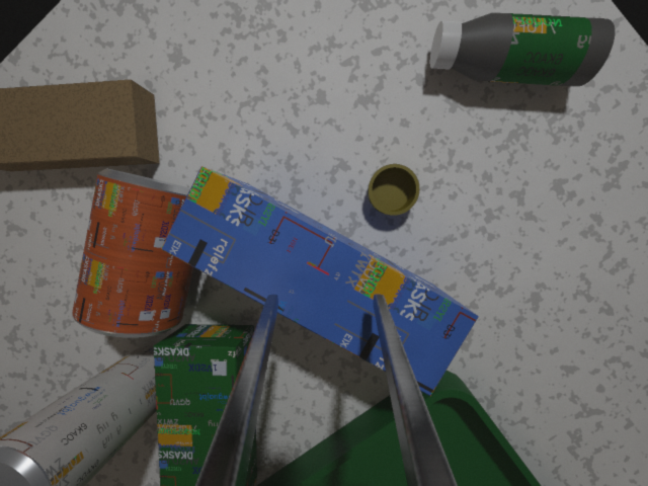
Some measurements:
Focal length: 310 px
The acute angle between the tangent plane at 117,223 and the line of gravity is 88°.
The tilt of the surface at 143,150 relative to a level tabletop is 90°.
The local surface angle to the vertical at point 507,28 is 85°.
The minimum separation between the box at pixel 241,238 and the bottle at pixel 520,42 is 14.5 centimeters.
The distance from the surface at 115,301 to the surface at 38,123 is 16.0 centimeters.
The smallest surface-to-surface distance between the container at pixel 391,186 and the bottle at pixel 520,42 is 7.6 centimeters.
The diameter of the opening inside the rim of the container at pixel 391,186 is 3.4 centimeters.
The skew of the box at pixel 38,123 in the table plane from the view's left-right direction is 2°.
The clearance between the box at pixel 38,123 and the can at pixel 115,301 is 1.1 centimeters.
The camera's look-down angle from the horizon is 85°.
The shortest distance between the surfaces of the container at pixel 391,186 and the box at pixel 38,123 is 18.0 centimeters.
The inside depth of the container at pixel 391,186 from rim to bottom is 2.0 centimeters.
